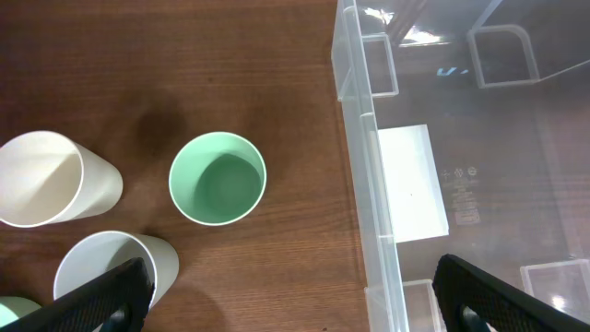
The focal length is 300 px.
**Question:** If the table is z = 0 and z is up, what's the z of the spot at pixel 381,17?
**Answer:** 1.0 inches

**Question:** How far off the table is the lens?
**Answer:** 12.9 inches

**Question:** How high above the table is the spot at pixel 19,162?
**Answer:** 2.7 inches

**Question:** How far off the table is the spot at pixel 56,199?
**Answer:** 1.1 inches

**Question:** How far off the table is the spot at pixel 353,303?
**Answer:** 0.0 inches

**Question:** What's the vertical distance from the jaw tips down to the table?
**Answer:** 8.9 inches

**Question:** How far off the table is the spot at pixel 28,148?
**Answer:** 2.9 inches

